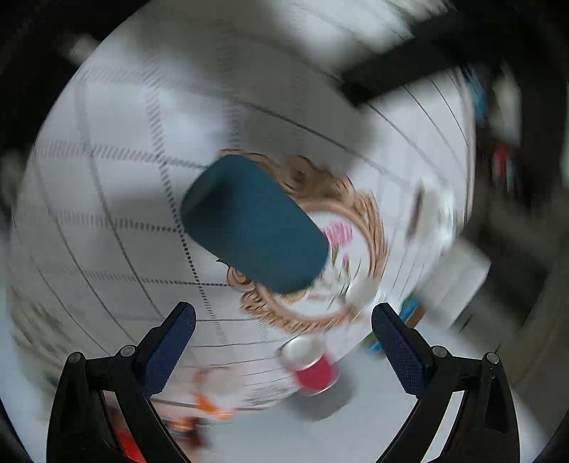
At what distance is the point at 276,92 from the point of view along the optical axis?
126mm

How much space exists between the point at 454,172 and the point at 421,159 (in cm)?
12.5

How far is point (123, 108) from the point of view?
9.0 centimetres

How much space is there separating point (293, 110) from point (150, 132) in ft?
0.329

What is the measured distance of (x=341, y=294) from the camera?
297 millimetres

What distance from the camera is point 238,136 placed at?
13.6 centimetres

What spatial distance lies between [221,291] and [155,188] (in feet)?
0.379

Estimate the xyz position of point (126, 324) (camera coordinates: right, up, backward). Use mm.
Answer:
(-165, -88, -176)

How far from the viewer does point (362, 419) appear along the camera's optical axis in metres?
0.893

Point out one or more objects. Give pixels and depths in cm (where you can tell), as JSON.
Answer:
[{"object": "red paper cup", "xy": [314, 370], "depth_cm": 31.9}, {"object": "dark blue cup", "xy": [254, 222]}]

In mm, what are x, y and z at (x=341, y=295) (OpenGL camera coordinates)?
(83, -76, -297)

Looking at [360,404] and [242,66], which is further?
[360,404]

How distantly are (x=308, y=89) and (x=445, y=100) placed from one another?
214 mm

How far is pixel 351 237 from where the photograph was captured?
0.238 m

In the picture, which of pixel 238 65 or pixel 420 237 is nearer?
pixel 238 65

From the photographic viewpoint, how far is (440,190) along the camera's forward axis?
0.274 metres

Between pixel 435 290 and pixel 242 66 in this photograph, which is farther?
pixel 435 290

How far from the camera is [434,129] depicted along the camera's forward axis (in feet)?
0.661
